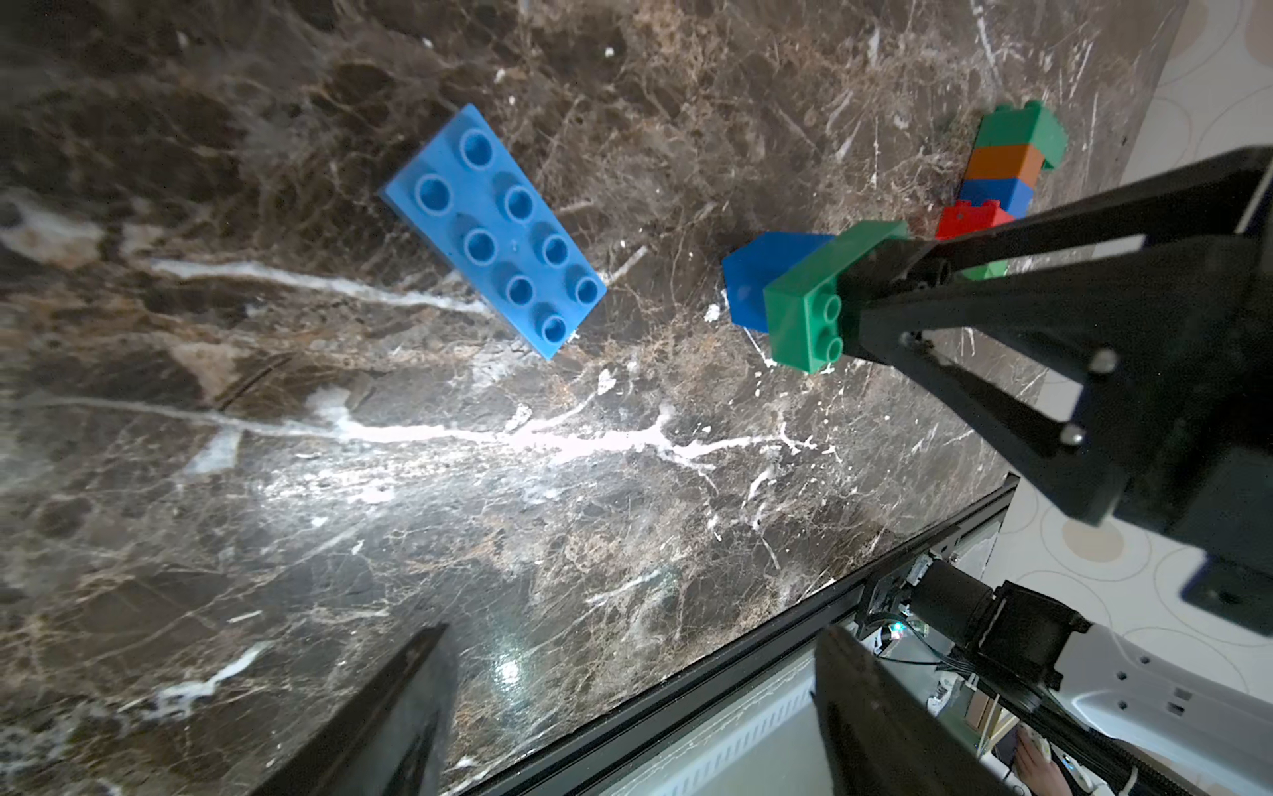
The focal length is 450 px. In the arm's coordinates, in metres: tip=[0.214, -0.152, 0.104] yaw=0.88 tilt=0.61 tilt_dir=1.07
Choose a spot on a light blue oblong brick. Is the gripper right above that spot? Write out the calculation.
Light blue oblong brick: at (492, 231)
Spot straight below the gripper: (488, 461)
Offset right in the picture ≈ 0.004 m
Offset up in the picture ≈ 0.078 m
Picture right, in the arm's axes = (cos(yaw), sin(yaw)) = (cos(0.88), sin(0.88)) = (0.637, 0.771)
Picture up, in the arm's axes = (-sin(yaw), cos(yaw)) = (-0.771, 0.637)
Move = offset right · picture right + offset up · picture up = 0.004 · (0.637, 0.771) + 0.078 · (-0.771, 0.637) = (-0.058, 0.053) m
Target = tip + move = (0.214, -0.152) + (-0.058, 0.053) = (0.156, -0.099) m
Distance to move = √((-0.058)² + 0.053²) = 0.079 m
Lined up (within 0.02 m)? 0.079 ≥ 0.02, so no
